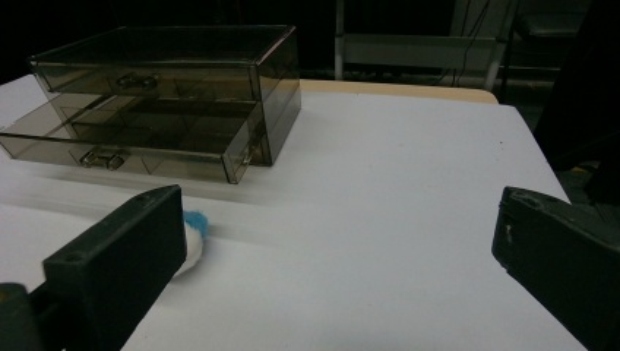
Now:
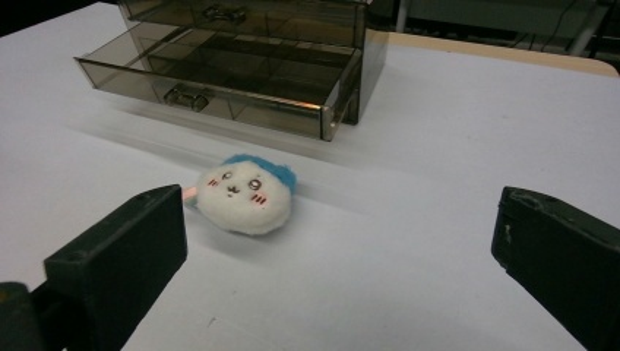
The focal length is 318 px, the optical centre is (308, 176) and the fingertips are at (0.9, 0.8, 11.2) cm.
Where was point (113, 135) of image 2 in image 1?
[33, 202]
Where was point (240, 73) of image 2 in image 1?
[160, 131]
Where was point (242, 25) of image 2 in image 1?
[155, 89]
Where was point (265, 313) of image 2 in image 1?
out of view
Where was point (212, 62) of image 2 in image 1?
[133, 123]
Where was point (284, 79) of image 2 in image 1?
[199, 133]
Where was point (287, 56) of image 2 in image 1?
[202, 112]
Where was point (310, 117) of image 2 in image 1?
[218, 164]
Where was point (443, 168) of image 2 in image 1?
[347, 196]
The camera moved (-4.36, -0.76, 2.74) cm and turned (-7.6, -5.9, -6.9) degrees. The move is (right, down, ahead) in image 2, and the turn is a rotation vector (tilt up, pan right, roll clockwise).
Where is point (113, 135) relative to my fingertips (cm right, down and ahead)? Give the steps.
Match in image 1: (33, 202)
Lens distortion: small
Corrected for the turn = (33, 202) rotated by (7.6, 5.9, 6.9) degrees = (86, 130)
Parallax in x = 86 − 113 = -27 px
Pixels from centre = 86 − 308 = -222 px
Depth = (focal length × move right − pixels from centre × move ahead) / parallax = (318 × (-4.36) − (-222) × 2.74) / (-27) = (-1386.48 − (-608.28)) / (-27) = -778.2 / (-27) = 28.8 cm
Right of the camera ≈ -17.9 cm
Down from the camera ≈ -3.8 cm
From the fingertips = (right, down, depth) − fingertips = (-17.9, -3.8, 28.8) − (0.9, 0.8, 11.2) = (-18.8, -4.6, 17.6) cm
Between the fingers? no
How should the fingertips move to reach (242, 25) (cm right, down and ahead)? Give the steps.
Match in image 1: (155, 89)
Lens distortion: small
Corrected for the turn = (155, 89) rotated by (7.6, 5.9, 6.9) degrees = (201, 30)
Parallax in x = 201 − 242 = -41 px
Pixels from centre = 201 − 308 = -107 px
Depth = (focal length × move right − pixels from centre × move ahead) / parallax = (318 × (-4.36) − (-107) × 2.74) / (-41) = (-1386.48 − (-293.18)) / (-41) = -1093.3 / (-41) = 26.7 cm
Right of the camera = (x − centre x) × depth / focal length = (242 − 308) × 26.7 / 318 = -5.5 cm
Down from the camera = (y − centre y) × depth / focal length = (25 − 176) × 26.7 / 318 = -12.7 cm
From the fingertips = (right, down, depth) − fingertips = (-5.5, -12.7, 26.7) − (0.9, 0.8, 11.2) = (-6.4, -13.5, 15.5) cm
Between the fingers? no
